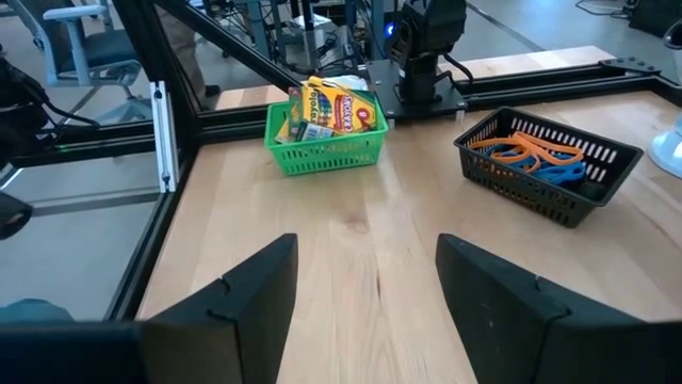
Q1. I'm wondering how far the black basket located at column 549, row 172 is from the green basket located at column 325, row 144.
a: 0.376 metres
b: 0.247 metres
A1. b

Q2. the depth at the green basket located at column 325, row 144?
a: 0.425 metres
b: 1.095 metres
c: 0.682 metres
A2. a

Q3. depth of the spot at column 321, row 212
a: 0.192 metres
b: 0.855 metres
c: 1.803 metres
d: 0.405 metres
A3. d

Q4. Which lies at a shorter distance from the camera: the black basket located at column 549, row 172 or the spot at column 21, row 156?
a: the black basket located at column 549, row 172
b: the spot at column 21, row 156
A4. a

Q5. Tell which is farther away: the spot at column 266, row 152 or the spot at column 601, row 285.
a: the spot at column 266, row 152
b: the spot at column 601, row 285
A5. a

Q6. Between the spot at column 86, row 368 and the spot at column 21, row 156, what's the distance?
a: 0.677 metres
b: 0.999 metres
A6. a

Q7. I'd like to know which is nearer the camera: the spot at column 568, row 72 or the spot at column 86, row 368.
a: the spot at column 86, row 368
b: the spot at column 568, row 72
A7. a

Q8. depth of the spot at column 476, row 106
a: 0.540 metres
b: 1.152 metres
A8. a

